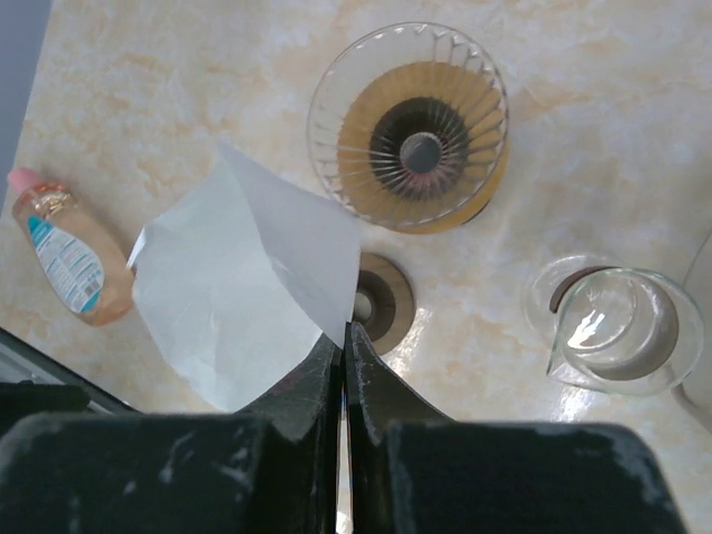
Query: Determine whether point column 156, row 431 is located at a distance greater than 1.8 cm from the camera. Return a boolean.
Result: true
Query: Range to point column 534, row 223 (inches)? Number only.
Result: 14.6
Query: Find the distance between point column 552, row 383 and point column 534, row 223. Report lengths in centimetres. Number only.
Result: 13.9
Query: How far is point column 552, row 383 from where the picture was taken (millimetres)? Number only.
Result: 374
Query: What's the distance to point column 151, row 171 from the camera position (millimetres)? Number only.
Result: 483
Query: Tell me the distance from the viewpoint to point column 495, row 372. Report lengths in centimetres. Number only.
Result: 38.8
